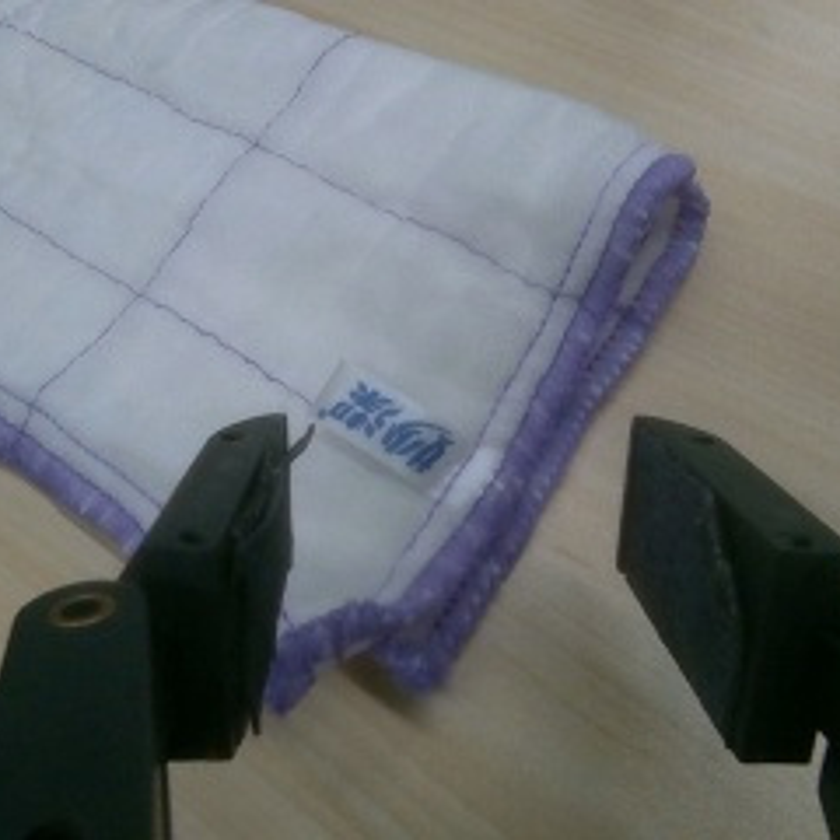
Operator: In the actual world, the cloth located at 155,218 is how far from the small blue-printed label located at 376,418?
Robot: about 3.1 inches
Operator: Does the small blue-printed label have a width larger than 1 inch? Return a boolean.
Robot: false
